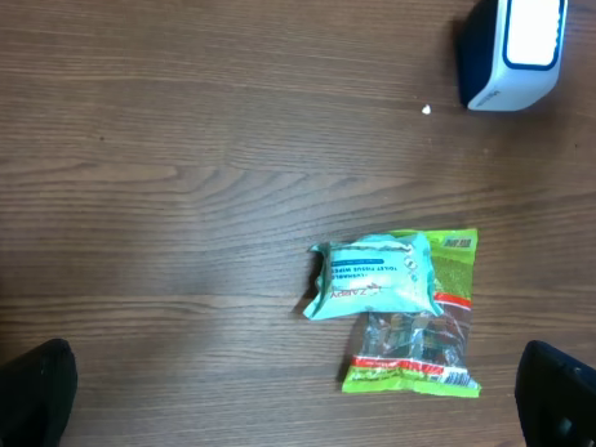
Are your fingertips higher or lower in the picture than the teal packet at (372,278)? Lower.
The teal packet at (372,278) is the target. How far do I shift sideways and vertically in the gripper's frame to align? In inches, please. Right: 3.0 inches; down: 5.9 inches.
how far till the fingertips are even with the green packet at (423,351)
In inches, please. About 9.4 inches.
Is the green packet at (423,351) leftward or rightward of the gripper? Right.
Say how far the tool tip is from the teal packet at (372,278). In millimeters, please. About 302 millimeters.
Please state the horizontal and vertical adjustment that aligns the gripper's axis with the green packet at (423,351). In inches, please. Right: 5.1 inches; down: 8.9 inches.
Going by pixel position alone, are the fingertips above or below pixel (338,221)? Below.
